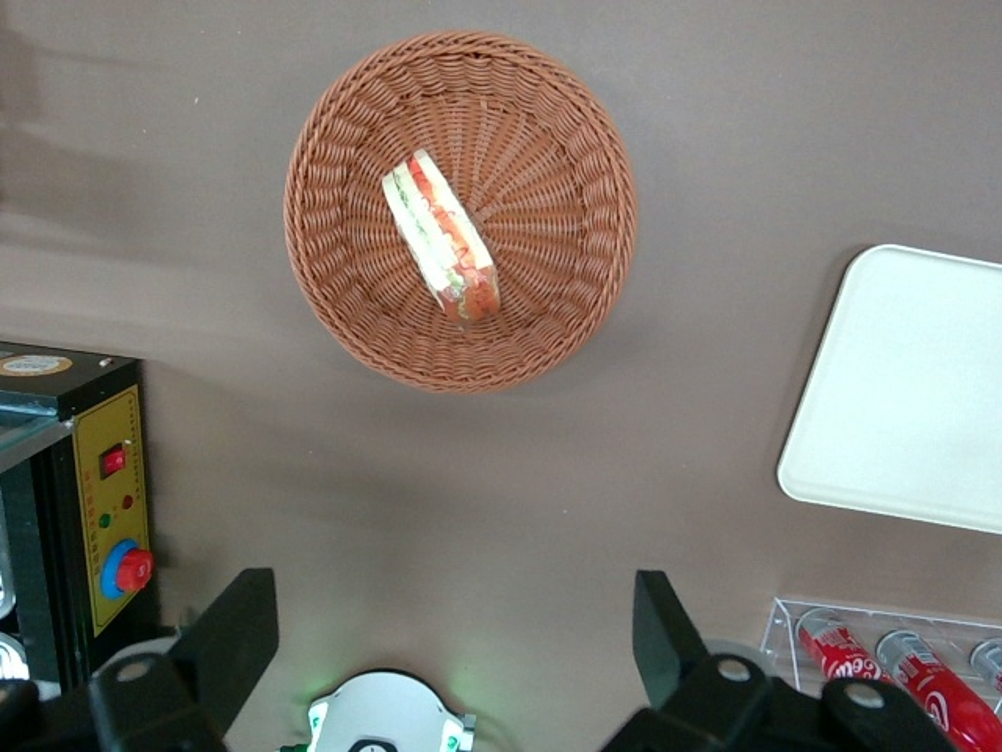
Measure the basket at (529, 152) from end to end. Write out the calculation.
Physical size ≈ 28.9 cm
Edges: (460, 32), (460, 390)
Size in pixels = 390 - 32 = 358 px
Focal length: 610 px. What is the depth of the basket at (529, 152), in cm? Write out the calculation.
Distance = focal length * physical size / size in pixels = 610 * 28.9 / 358 = 49.2 cm
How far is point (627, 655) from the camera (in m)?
0.708
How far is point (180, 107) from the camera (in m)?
0.533
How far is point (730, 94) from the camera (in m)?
0.518
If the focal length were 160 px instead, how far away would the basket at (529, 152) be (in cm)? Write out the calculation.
Distance = focal length * physical size / size in pixels = 160 * 28.9 / 358 = 12.9 cm
